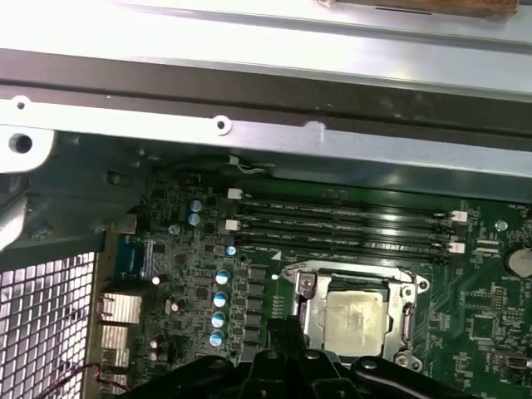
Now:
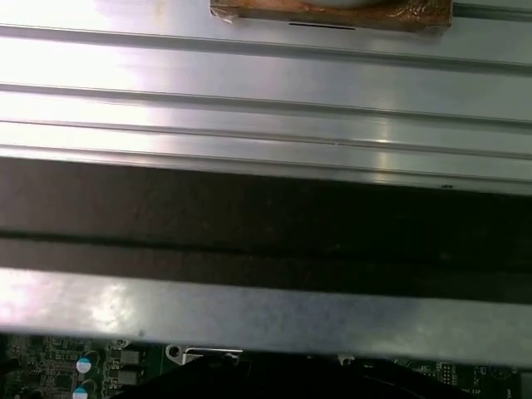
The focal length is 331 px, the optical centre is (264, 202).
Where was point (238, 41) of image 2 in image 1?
[332, 23]
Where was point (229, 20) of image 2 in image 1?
[327, 4]
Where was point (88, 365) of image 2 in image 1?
[225, 278]
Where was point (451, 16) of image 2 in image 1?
[518, 4]
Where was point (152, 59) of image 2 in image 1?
[260, 35]
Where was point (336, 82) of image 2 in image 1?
[413, 61]
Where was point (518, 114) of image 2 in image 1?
out of view
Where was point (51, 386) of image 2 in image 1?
[192, 295]
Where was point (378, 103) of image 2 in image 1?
[448, 79]
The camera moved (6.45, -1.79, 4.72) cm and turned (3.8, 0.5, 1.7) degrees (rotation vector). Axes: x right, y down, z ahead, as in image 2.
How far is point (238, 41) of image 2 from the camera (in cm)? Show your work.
Same point in image 1: (332, 23)
Lens distortion: small
With the camera's turn undone = (332, 23) rotated by (-3.8, -0.5, -1.7) degrees = (322, 49)
Parallax in x = 322 - 238 = 84 px
Pixels from centre = 322 - 264 = 58 px
Depth = (focal length × move right - pixels from centre × move ahead) / parallax = (331 × 6.45 - 58 × 4.72) / 84 = (2134.95 - 273.76) / 84 = 1861.19 / 84 = 22.2 cm
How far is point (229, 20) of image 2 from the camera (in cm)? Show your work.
Same point in image 1: (327, 4)
Lens distortion: small
With the camera's turn undone = (327, 4) rotated by (-3.8, -0.5, -1.7) degrees = (316, 31)
Parallax in x = 316 - 229 = 87 px
Pixels from centre = 316 - 264 = 52 px
Depth = (focal length × move right - pixels from centre × move ahead) / parallax = (331 × 6.45 - 52 × 4.72) / 87 = (2134.95 - 245.44) / 87 = 1889.51 / 87 = 21.7 cm
